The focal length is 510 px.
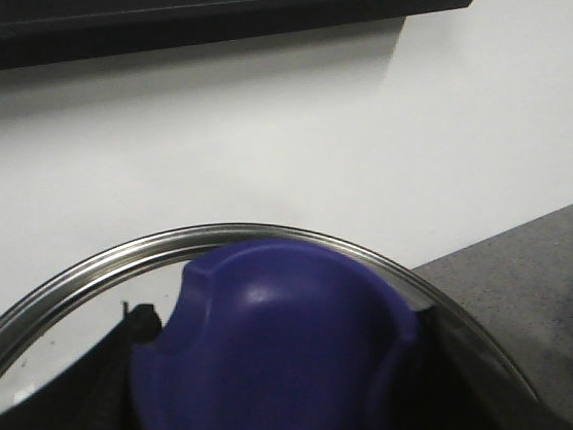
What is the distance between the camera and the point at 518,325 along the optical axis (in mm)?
521

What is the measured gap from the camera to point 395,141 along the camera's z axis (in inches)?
19.31

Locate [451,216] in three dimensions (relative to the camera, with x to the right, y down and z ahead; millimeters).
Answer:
(192, 2, 593)

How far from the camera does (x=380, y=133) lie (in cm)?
47.6

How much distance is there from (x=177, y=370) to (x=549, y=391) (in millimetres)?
450

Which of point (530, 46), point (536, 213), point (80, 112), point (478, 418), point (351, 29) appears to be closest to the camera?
point (478, 418)

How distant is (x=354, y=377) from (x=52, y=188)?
0.299 m

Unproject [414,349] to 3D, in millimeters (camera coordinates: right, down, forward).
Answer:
(26, 27, 103)

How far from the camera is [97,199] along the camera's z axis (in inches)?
14.37

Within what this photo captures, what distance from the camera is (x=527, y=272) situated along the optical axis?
594 mm

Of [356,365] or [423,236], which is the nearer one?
[356,365]

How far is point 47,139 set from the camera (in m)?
0.330

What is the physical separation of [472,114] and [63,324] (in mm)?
478

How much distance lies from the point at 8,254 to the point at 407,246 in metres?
0.399

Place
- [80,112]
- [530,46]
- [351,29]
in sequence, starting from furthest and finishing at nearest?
[530,46]
[351,29]
[80,112]

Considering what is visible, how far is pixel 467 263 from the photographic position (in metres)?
0.609

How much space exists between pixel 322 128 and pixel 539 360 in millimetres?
297

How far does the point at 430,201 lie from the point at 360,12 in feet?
0.911

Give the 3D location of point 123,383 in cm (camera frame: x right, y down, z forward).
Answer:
(-2.7, 2.8, 8.7)

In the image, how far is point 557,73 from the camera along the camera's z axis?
56.6 cm

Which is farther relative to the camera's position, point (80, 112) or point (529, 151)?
point (529, 151)

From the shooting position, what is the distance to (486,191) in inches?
23.83
